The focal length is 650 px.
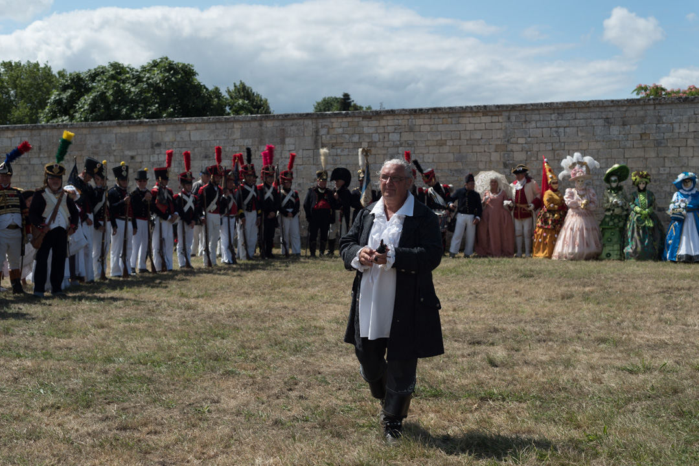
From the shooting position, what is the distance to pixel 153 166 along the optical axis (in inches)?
654

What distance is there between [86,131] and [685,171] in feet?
46.9

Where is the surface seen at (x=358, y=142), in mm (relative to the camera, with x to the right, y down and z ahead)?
(214, -2135, 15469)

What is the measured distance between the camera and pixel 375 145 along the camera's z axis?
606 inches

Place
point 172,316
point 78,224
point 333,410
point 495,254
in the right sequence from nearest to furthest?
point 333,410 < point 172,316 < point 78,224 < point 495,254

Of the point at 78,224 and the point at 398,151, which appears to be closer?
the point at 78,224

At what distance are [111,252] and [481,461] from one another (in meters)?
8.49

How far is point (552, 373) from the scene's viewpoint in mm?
4711

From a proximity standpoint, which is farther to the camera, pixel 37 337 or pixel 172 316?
pixel 172 316

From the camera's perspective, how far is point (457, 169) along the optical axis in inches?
588

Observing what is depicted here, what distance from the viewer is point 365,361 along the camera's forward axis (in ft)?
11.7

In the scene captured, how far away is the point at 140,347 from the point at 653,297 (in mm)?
5827

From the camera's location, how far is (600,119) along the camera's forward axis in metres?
14.2

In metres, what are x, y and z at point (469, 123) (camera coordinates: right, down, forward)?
(2.73, -2.48, 14.91)

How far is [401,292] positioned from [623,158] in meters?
12.2

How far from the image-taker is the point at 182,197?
446 inches

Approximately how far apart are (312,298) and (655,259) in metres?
6.73

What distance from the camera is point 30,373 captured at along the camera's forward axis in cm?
475

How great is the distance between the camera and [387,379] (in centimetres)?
352

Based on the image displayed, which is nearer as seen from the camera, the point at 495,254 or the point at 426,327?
the point at 426,327

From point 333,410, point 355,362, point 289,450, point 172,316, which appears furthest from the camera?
point 172,316

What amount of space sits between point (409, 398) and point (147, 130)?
574 inches

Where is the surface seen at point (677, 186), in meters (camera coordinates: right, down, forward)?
(5.75, -0.82, 11.49)
